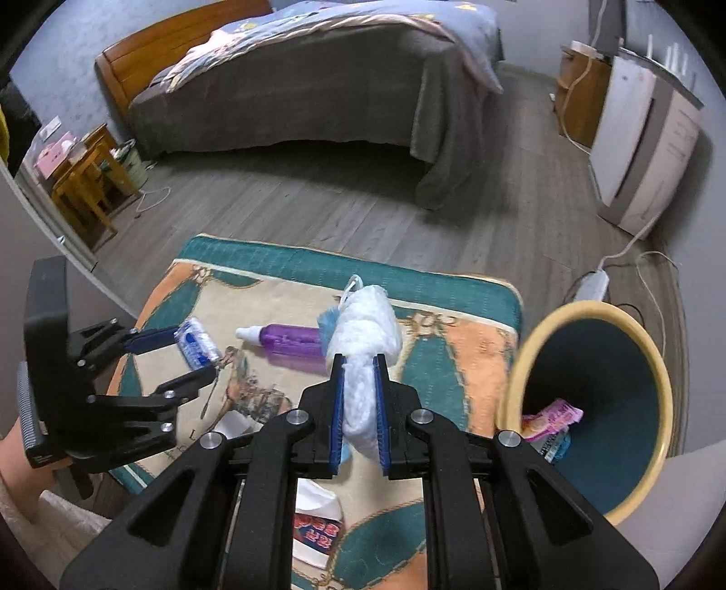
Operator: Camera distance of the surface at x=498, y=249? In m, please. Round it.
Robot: 0.62 m
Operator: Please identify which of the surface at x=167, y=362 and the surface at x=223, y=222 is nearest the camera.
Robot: The surface at x=167, y=362
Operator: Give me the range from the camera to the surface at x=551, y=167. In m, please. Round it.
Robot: 0.80 m
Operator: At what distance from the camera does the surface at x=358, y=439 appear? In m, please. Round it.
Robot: 0.10 m
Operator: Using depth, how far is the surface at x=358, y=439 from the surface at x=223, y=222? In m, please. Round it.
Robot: 0.89 m
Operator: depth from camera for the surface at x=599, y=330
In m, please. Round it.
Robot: 0.24 m
